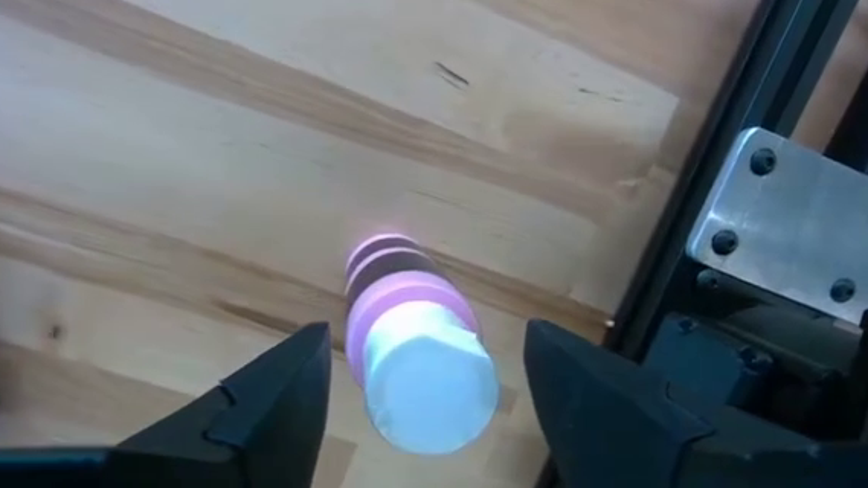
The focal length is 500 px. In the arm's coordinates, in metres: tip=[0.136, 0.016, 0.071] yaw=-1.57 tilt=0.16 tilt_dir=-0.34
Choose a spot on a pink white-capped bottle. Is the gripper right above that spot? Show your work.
Pink white-capped bottle: at (417, 365)
Going straight down, the gripper lands at: (441, 345)
Gap right in the picture ≈ -0.007 m
Gap up in the picture ≈ 0.002 m
Picture right, in the arm's axes = (cos(yaw), sin(yaw)) = (cos(-1.57), sin(-1.57)) = (0.001, -1.000)
Picture up, in the arm's axes = (-sin(yaw), cos(yaw)) = (1.000, 0.001)
Move = gap right × picture right + gap up × picture up = -0.007 × (0.001, -1.000) + 0.002 × (1.000, 0.001) = (0.002, 0.007) m
Target = tip + move = (0.136, 0.016) + (0.002, 0.007) = (0.138, 0.023) m
Distance to move = √(0.002² + 0.007²) = 0.007 m
Lined up (within 0.02 m)? 0.007 < 0.02, so yes
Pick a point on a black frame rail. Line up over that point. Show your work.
Black frame rail: at (700, 281)
Going straight down, the gripper lands at: (441, 345)
Gap right in the picture ≈ 0.103 m
Gap up in the picture ≈ -0.003 m
Picture right, in the arm's axes = (cos(yaw), sin(yaw)) = (cos(-1.57), sin(-1.57)) = (0.001, -1.000)
Picture up, in the arm's axes = (-sin(yaw), cos(yaw)) = (1.000, 0.001)
Move = gap right × picture right + gap up × picture up = 0.103 × (0.001, -1.000) + (-0.003) × (1.000, 0.001) = (-0.003, -0.103) m
Target = tip + move = (0.136, 0.016) + (-0.003, -0.103) = (0.133, -0.087) m
Distance to move = √((-0.003)² + (-0.103)²) = 0.103 m
Lined up before the move (within 0.02 m)? 0.103 ≥ 0.02, so no
